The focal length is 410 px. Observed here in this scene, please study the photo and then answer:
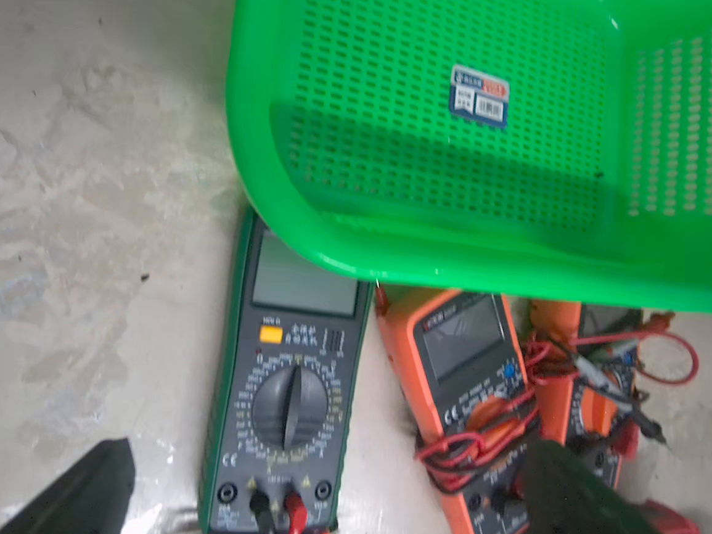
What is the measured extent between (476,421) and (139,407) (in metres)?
0.198

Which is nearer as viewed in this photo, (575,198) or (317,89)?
(317,89)

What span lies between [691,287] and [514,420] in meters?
0.134

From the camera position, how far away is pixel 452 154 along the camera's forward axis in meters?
0.294

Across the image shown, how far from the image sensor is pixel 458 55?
0.291 metres

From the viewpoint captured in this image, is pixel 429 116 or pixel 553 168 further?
pixel 553 168

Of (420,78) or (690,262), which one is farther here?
(690,262)

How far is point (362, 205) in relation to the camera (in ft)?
0.877

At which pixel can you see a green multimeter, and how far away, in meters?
[290, 379], 0.234 meters

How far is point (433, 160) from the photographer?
28.8 centimetres

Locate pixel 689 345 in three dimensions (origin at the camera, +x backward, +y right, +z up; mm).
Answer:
(-428, 319, -68)

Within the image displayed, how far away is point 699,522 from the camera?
442 mm

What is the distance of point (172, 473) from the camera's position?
23.6 centimetres

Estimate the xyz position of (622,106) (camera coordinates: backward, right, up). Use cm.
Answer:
(-35.9, 22.8, 13.0)

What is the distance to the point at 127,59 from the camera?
21.1 cm

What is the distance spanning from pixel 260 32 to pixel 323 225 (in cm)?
7.5

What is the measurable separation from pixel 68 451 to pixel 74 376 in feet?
0.118

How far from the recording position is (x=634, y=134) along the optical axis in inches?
13.85
